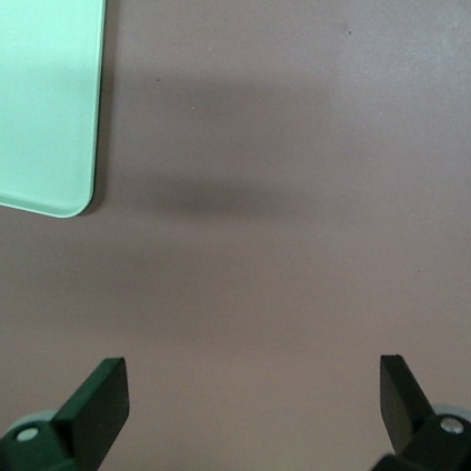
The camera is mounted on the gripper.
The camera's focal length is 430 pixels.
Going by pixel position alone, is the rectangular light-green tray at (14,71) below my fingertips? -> No.
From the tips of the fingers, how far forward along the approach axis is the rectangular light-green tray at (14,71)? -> 261 millimetres.
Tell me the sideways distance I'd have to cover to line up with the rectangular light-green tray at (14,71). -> Left 240 millimetres.
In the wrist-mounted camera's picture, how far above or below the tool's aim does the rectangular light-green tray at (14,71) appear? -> Up 158 millimetres.
